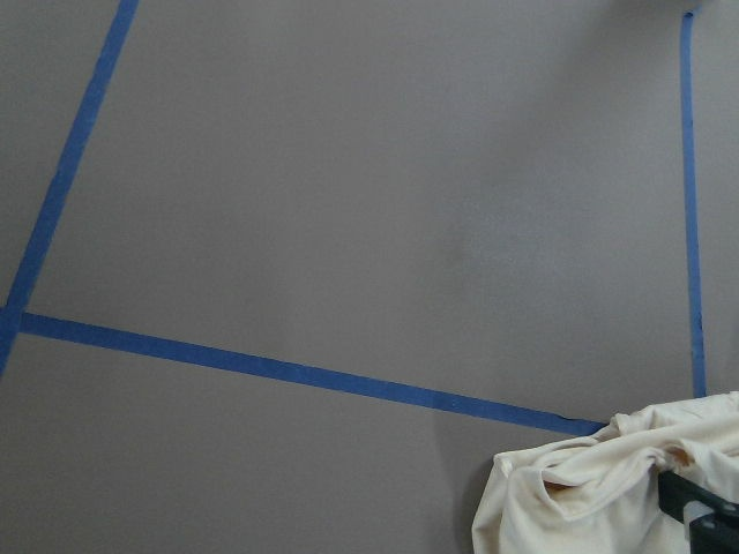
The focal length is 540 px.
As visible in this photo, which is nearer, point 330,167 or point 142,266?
point 142,266

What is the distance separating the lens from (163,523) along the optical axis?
25.2cm

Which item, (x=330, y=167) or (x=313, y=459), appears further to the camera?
(x=330, y=167)

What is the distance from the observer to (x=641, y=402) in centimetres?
33.2

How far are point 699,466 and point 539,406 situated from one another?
0.296 ft

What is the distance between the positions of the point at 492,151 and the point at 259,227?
0.16 m

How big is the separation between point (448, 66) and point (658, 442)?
0.880ft

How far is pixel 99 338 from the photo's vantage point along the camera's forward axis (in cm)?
26.5

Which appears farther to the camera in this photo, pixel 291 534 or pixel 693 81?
pixel 693 81

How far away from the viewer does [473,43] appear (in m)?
0.38

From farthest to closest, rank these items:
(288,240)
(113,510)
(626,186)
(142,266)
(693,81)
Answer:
1. (693,81)
2. (626,186)
3. (288,240)
4. (142,266)
5. (113,510)

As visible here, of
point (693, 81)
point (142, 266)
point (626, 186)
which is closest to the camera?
point (142, 266)

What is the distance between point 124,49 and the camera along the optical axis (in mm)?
310

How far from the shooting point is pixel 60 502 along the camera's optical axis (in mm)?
244

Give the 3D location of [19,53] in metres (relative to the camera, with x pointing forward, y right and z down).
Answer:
(0.293, -0.193, -0.125)

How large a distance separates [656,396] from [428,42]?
27.5cm

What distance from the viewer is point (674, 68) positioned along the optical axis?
0.42 m

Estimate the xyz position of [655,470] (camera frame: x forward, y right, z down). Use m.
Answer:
(0.297, 0.158, 0.105)

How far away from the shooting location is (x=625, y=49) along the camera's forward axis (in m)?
0.41

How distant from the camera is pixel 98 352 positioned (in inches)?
10.39

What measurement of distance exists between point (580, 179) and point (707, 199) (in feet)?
0.35

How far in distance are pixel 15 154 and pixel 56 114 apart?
0.099ft

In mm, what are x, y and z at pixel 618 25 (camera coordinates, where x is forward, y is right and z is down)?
(416, 193, -198)
